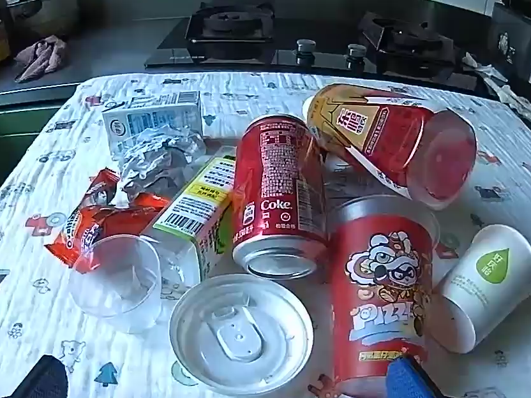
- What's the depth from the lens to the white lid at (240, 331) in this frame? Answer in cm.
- 26.3 centimetres
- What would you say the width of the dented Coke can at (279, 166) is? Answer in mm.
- 62 millimetres
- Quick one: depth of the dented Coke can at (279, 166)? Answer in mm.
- 252 millimetres
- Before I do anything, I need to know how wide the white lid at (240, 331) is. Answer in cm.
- 9.5 centimetres
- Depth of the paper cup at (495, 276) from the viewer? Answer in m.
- 0.219 metres
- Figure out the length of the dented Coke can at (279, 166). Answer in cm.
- 11.8 centimetres
